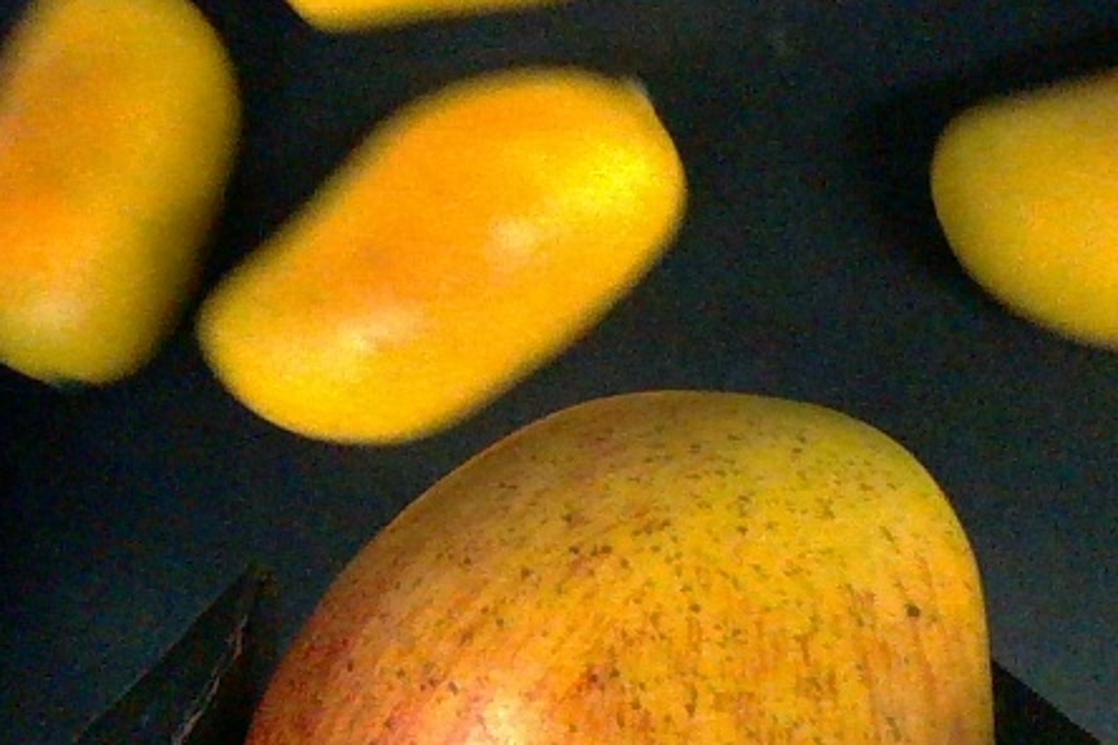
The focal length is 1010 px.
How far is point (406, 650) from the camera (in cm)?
6.9
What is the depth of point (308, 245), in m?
0.217
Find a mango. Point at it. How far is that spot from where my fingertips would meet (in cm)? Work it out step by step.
Where the fingertips would meet: at (563, 606), depth: about 10.0 cm
Mango: at (635, 670), depth: about 6.3 cm
Ahead = object depth - fingertip depth = 6.3 - 10.0 = -3.7 cm
Right of the fingertips: about 0.2 cm
Down from the fingertips: about -0.4 cm
Straight-line distance = sqrt(ahead^2 + right^2 + down^2) = sqrt((-3.7)^2 + 0.2^2 + (-0.4)^2) = 3.7 cm
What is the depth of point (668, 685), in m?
0.063
